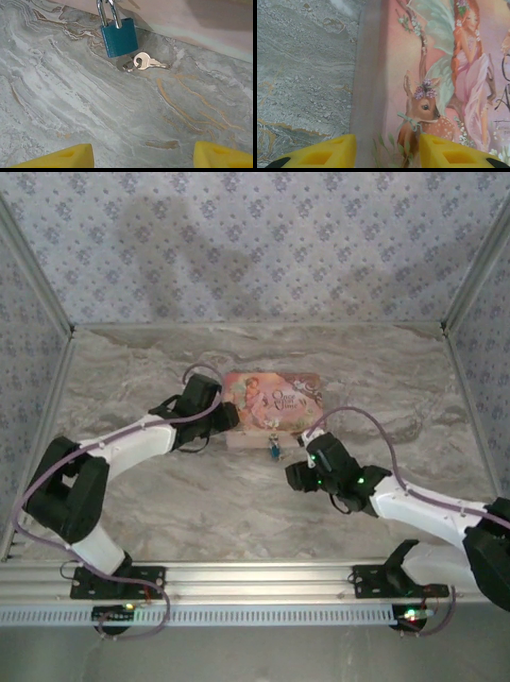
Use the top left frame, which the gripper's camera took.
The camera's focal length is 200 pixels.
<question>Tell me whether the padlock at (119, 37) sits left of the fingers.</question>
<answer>Yes</answer>
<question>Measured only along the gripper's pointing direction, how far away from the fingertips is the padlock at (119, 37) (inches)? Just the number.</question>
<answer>3.0</answer>
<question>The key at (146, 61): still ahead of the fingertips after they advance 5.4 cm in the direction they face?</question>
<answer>Yes</answer>
